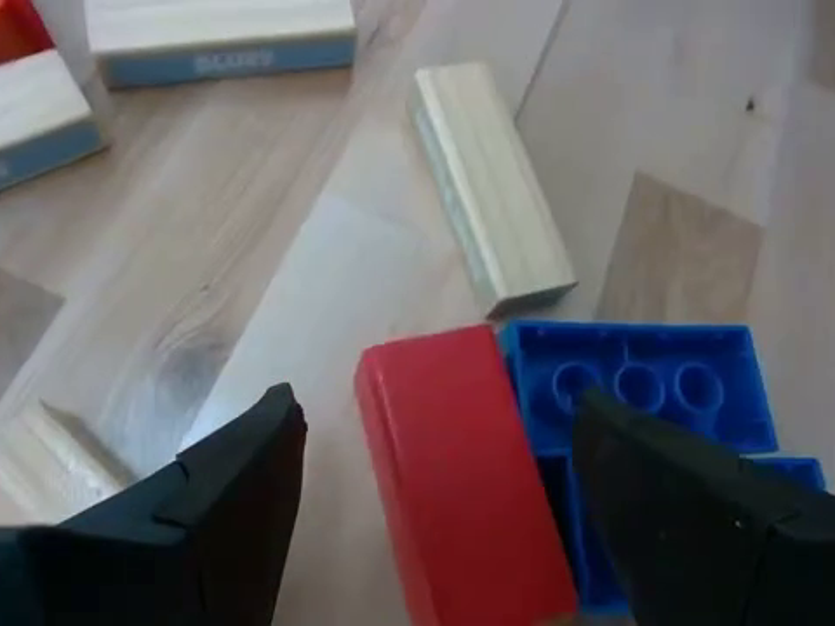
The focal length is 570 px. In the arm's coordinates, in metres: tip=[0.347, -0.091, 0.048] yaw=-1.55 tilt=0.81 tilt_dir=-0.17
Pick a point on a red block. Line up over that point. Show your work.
Red block: at (463, 468)
Going straight down, the gripper lands at: (426, 424)
Offset right in the image ~ 0.008 m
Offset up in the image ~ -0.009 m
Image right, in the arm's axes = (cos(yaw), sin(yaw)) = (cos(-1.55), sin(-1.55)) = (0.021, -1.000)
Image up, in the arm's axes = (-sin(yaw), cos(yaw)) = (1.000, 0.021)
Move = offset right * image right + offset up * image up = 0.008 * (0.021, -1.000) + (-0.009) * (1.000, 0.021) = (-0.009, -0.008) m
Target = tip + move = (0.347, -0.091) + (-0.009, -0.008) = (0.338, -0.099) m
Distance to move = sqrt((-0.009)**2 + (-0.008)**2) = 0.012 m
Lined up already (within 0.02 m)? 0.012 < 0.02, so yes
